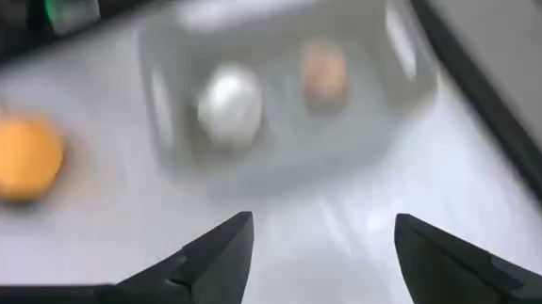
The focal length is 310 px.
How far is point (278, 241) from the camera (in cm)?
25.5
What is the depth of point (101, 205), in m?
0.275
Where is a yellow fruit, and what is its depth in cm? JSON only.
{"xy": [27, 137], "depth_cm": 24.9}
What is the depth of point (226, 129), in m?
0.260
